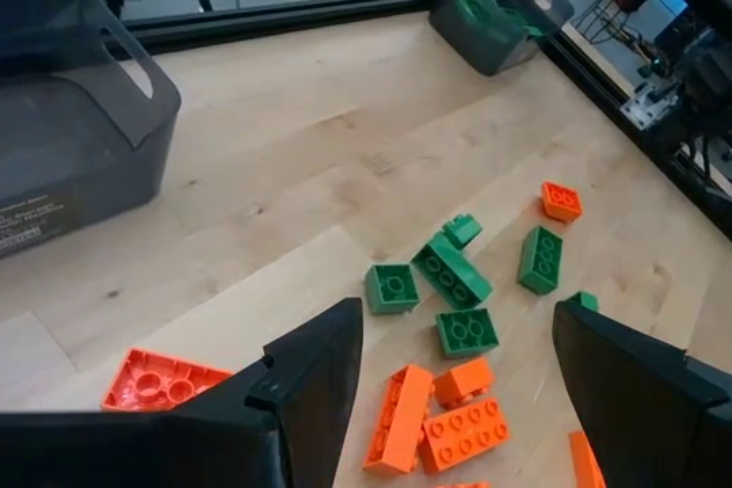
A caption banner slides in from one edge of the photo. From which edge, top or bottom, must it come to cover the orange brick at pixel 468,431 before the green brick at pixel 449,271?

bottom

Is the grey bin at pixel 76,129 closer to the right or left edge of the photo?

left

